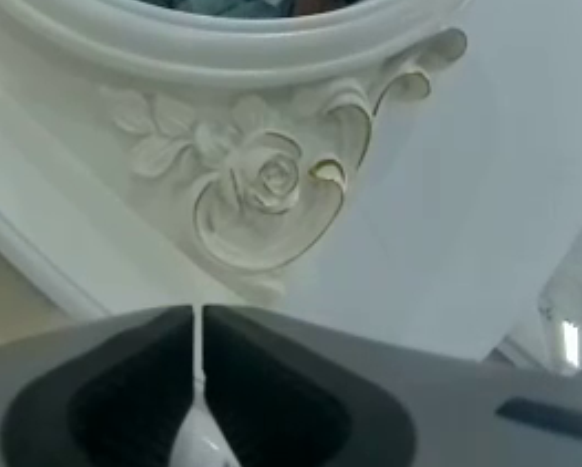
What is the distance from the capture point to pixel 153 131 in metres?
0.22

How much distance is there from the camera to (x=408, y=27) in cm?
24.6

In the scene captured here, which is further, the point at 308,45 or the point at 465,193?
the point at 465,193

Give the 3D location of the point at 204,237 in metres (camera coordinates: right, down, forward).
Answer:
(-0.068, 0.005, 0.266)

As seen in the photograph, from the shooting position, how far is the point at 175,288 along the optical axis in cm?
21.6

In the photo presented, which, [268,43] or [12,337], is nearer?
[12,337]

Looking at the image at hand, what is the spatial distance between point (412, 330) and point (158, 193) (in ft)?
1.34

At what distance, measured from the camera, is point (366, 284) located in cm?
41.3

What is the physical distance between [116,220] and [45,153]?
0.218 ft

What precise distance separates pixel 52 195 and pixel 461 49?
0.35 meters

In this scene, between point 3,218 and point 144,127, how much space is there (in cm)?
13.1

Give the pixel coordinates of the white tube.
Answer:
(215, 463)

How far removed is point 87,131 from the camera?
0.20 meters

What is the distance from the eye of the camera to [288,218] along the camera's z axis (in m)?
0.29

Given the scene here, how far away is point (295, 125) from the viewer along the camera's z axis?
0.26 metres

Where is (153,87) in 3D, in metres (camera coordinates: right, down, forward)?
(-0.093, -0.100, 0.201)

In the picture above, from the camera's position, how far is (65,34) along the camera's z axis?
15.1 cm
